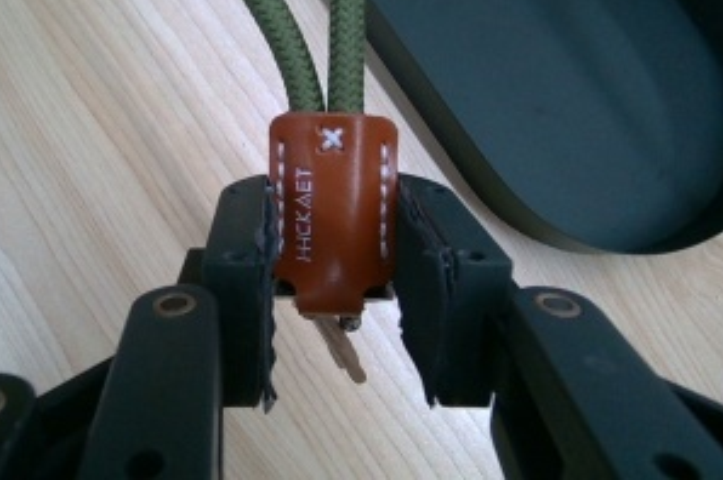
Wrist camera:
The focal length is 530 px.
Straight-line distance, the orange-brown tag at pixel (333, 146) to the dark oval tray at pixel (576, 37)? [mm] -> 227mm
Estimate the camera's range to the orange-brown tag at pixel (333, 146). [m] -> 0.093m
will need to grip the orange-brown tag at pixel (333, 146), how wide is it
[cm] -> 2.1cm
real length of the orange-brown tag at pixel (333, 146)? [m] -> 0.036m
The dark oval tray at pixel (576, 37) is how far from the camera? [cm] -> 26.2cm
